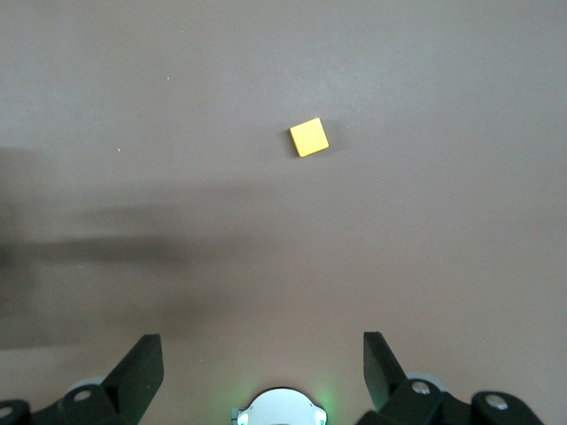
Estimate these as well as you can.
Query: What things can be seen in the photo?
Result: A small yellow block on a plain grey surface, two black gripper fingers, and a rounded white part at the bottom edge.
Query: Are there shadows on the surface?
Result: Yes, there are
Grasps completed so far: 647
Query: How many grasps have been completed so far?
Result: So far, 647 grasps have been completed.
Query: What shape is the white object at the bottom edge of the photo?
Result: Rounded, like a dome
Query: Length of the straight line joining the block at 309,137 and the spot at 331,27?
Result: I'd say 0.18 m.
